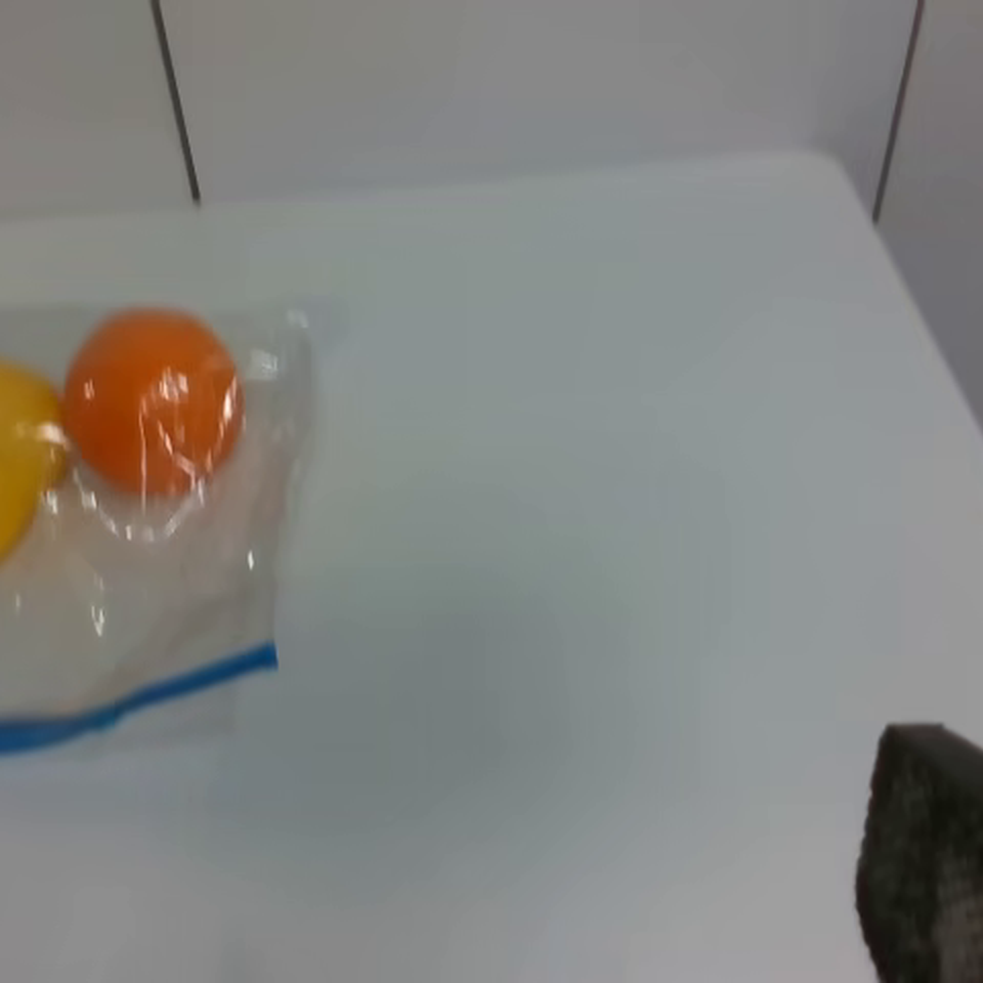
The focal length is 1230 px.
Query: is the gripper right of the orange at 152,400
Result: Yes.
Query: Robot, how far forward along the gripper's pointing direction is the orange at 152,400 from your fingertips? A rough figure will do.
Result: 0.38 meters.
